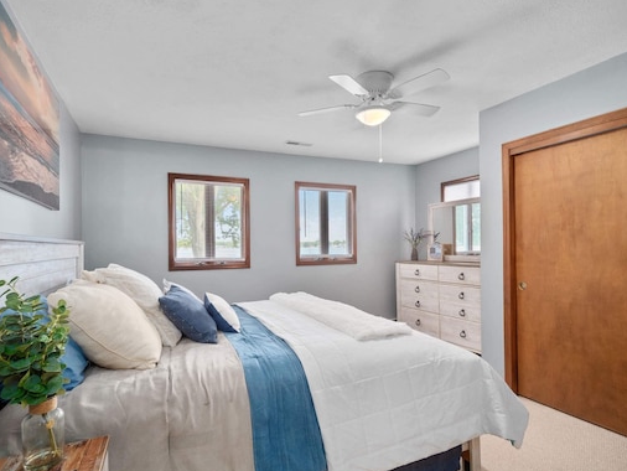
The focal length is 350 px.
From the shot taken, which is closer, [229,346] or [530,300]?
[229,346]

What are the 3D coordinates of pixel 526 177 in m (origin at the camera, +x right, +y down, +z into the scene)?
(1.80, -0.48, 3.05)

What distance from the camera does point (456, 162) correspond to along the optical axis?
4960 mm

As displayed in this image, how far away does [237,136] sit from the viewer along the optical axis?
3.97 m

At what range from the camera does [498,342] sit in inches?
126

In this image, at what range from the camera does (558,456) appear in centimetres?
215

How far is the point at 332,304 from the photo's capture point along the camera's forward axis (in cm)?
276

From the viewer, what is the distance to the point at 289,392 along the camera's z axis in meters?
1.51

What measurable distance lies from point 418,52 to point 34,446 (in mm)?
2699

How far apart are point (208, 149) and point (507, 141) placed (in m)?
3.20

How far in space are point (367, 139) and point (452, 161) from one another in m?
1.56

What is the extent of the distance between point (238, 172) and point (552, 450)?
3.96 metres

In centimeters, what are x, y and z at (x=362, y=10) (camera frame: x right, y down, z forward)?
(26, -118, 191)

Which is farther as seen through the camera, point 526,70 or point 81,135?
point 81,135

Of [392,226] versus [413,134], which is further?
[392,226]

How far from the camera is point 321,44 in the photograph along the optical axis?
220cm

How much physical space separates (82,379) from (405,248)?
15.8 ft

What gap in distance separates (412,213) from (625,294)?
3328 mm

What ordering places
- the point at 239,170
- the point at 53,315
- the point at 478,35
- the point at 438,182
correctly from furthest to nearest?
the point at 438,182
the point at 239,170
the point at 478,35
the point at 53,315

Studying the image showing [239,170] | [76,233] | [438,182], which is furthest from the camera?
[438,182]

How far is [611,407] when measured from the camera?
246 cm

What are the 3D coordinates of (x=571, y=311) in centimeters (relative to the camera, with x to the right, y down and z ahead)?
(198, 59, 272)

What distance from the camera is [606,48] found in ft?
7.81
